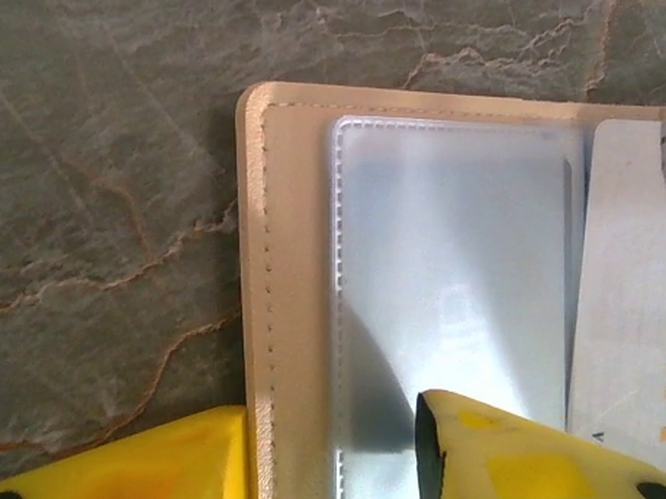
pixel (68, 90) z distance from camera: 8.0 cm
pixel (350, 388) z distance from camera: 9.5 cm
pixel (171, 77) z distance from camera: 8.6 cm
pixel (425, 189) z distance from camera: 9.6 cm
